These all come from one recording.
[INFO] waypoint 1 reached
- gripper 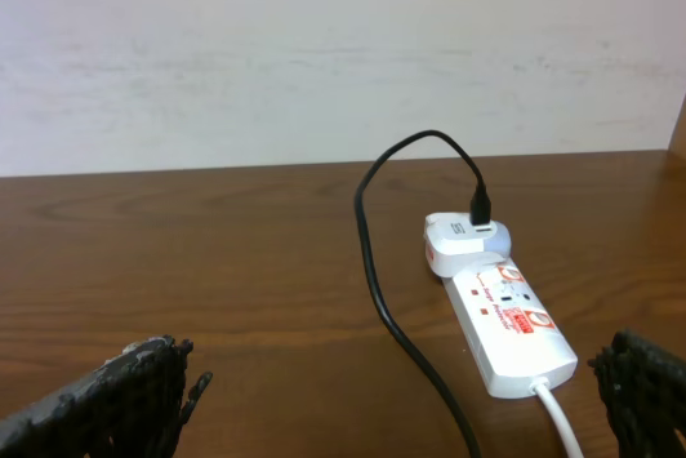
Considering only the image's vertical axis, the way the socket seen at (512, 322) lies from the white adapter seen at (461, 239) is down.
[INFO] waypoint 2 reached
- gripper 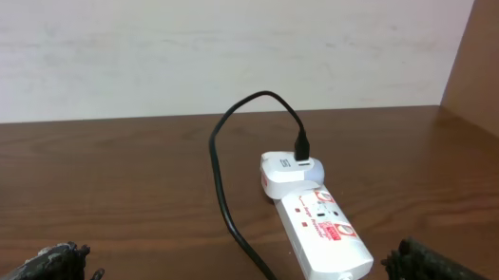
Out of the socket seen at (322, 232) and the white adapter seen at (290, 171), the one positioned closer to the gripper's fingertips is the socket.
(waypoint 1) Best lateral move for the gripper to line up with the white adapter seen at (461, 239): right.
